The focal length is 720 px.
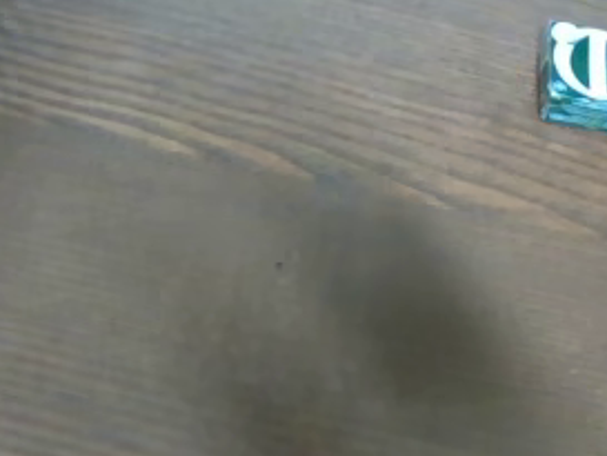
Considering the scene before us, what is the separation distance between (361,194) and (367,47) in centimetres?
10.7

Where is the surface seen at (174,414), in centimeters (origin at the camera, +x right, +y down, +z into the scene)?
(-5.5, 8.2, 32.8)

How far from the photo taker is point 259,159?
40.2 centimetres

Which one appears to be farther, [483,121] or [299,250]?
[483,121]

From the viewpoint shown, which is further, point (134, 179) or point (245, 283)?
point (134, 179)

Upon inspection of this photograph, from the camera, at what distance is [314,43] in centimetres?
44.8

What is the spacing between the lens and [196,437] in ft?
1.060

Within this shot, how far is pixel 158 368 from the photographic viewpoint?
0.339m

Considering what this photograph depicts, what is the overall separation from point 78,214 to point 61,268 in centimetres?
3.0

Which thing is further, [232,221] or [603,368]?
[232,221]

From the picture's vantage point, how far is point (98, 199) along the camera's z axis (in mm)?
386

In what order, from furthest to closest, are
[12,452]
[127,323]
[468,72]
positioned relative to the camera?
[468,72] > [127,323] > [12,452]

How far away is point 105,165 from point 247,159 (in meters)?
0.070

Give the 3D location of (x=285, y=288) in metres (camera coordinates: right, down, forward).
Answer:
(-0.007, 0.030, 0.362)

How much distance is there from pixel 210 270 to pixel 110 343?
0.056 m

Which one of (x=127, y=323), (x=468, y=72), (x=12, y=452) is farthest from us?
(x=468, y=72)

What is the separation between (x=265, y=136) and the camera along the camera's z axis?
41.0cm

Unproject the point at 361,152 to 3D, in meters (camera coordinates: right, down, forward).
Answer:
(0.033, -0.041, 0.406)

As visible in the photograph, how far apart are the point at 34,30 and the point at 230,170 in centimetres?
14.1

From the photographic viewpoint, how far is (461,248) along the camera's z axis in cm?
37.5

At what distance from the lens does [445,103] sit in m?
0.427

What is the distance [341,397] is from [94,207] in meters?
0.155

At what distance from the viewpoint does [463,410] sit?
1.077ft
